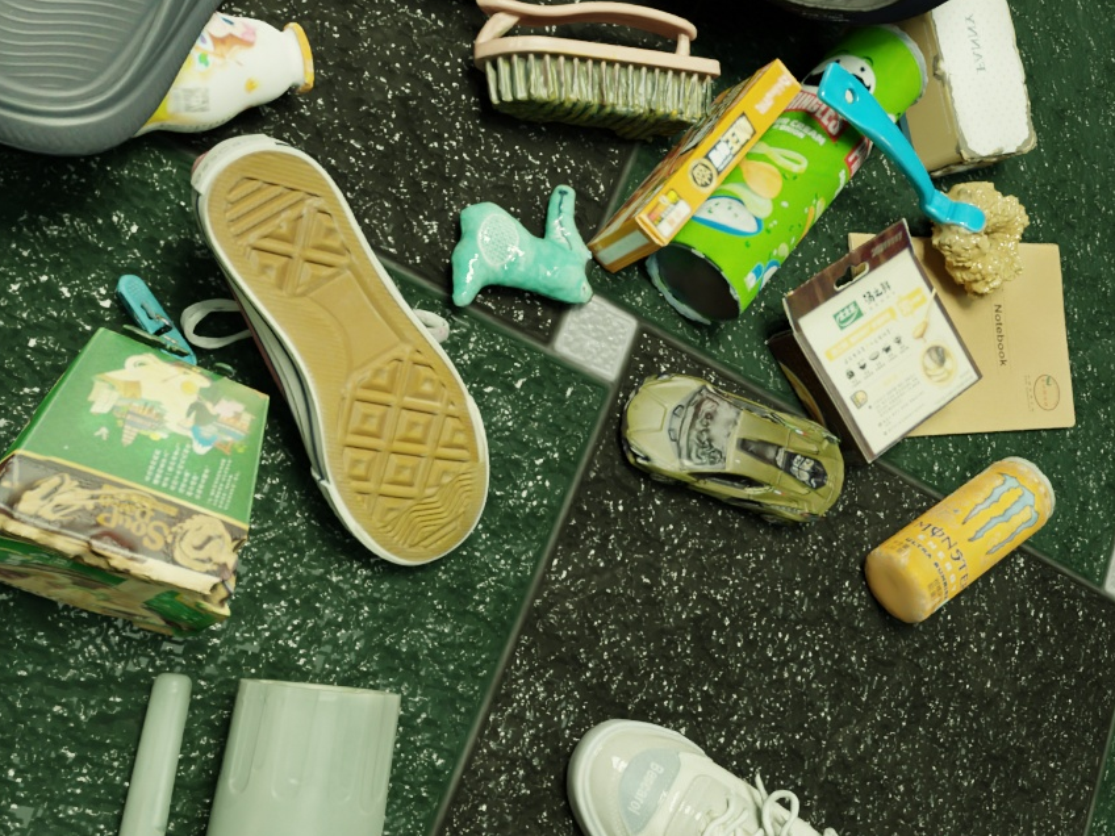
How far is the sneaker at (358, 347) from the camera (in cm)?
61.9
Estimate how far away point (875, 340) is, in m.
0.788
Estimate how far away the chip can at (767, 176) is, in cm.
79.0
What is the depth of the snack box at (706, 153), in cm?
74.6
